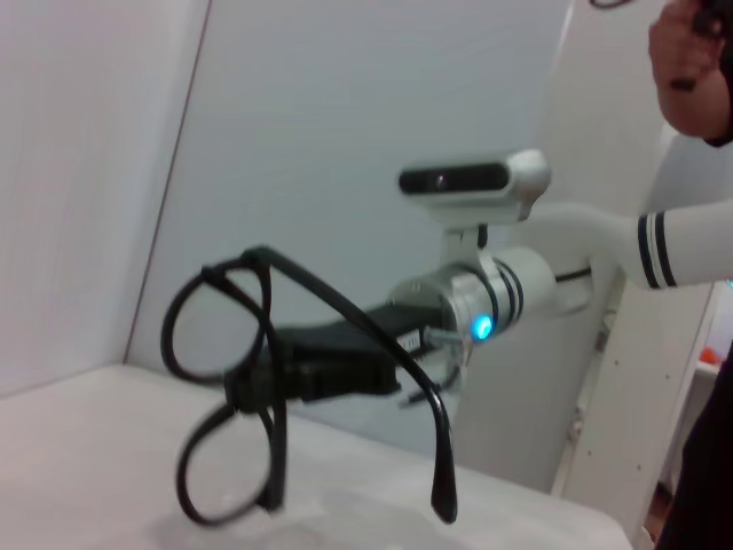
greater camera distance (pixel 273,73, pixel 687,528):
pixel 687,528
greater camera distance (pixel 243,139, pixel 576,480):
pixel 576,480
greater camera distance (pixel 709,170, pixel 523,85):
pixel 709,170
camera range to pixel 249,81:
779 millimetres
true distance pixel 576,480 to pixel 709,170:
820 millimetres
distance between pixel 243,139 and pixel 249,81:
63 millimetres
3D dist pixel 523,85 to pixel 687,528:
633 millimetres
